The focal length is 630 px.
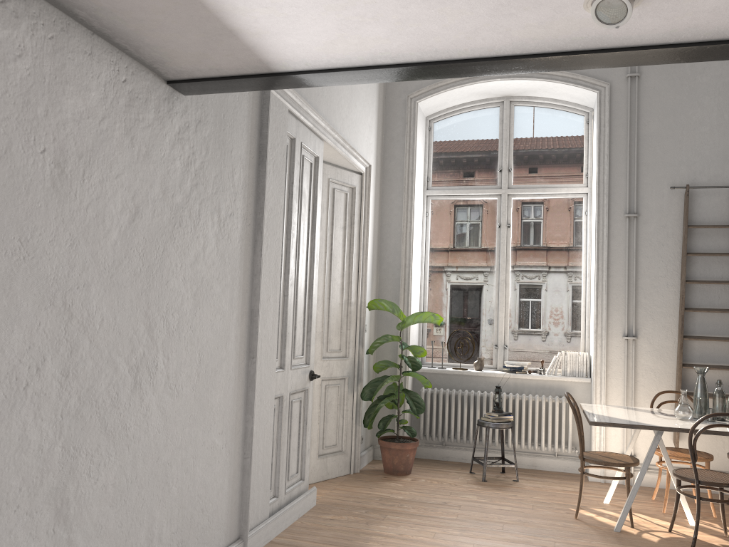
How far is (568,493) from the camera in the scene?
5.44 m

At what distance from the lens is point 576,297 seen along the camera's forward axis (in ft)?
21.6

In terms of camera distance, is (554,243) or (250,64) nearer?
(250,64)

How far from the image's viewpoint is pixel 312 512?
15.2 ft

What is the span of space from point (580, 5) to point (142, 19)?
1508 mm

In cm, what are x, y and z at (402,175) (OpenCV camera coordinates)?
(40, -109, 665)

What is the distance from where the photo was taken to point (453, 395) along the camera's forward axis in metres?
6.43

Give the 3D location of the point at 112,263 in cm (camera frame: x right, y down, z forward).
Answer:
(-101, -6, 252)

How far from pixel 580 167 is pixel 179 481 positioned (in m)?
5.28

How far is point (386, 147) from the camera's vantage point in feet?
22.1

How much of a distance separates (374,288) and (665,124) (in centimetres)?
322

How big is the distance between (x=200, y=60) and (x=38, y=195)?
0.89 metres

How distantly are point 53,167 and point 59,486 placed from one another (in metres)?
1.14

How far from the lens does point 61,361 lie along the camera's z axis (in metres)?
2.26

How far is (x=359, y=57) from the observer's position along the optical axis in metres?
2.51

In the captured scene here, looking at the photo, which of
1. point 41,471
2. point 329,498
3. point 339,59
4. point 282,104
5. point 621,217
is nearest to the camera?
point 41,471

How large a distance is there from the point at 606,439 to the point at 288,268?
3.58m

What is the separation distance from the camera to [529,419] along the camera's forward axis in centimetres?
622

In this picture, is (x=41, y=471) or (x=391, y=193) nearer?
(x=41, y=471)

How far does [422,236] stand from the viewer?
23.0 ft

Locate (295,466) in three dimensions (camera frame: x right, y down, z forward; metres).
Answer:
(-0.50, 1.37, 4.60)

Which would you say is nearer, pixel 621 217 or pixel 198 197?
pixel 198 197

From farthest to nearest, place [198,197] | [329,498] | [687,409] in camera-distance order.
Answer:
1. [329,498]
2. [687,409]
3. [198,197]
